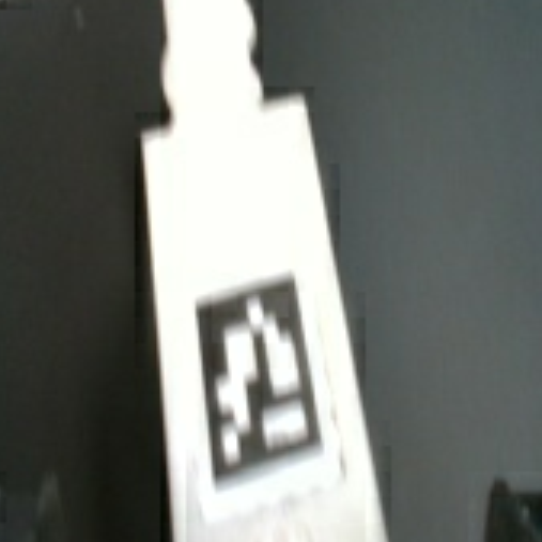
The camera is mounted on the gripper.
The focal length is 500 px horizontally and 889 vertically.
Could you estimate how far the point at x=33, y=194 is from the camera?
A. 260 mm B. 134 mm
B.
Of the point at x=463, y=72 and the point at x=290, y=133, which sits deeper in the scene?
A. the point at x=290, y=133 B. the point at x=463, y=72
B.
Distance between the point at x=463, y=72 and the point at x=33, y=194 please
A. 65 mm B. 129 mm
B.
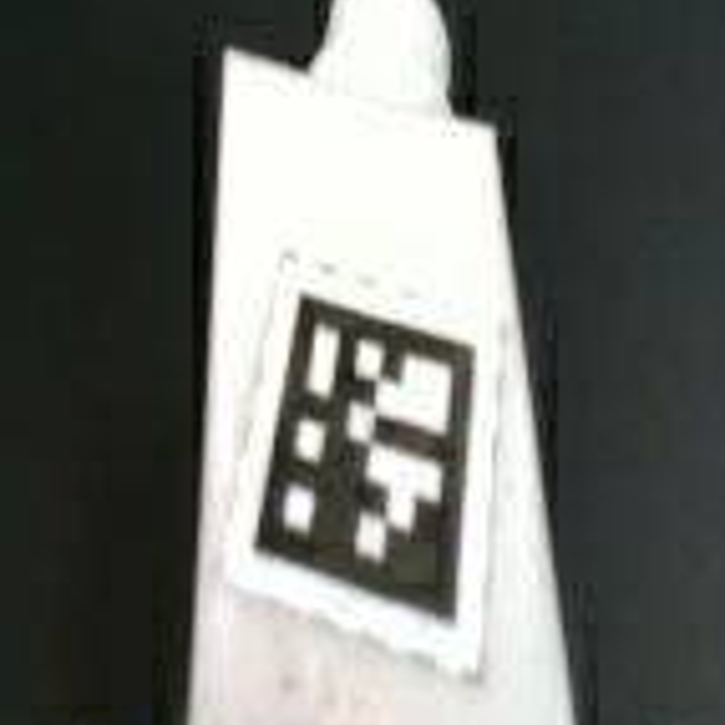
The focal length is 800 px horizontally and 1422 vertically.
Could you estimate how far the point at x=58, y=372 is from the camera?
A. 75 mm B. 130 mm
B.
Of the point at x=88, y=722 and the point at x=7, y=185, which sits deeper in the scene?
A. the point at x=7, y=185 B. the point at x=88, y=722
A.
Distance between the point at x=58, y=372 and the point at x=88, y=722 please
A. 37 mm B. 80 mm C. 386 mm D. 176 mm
A.
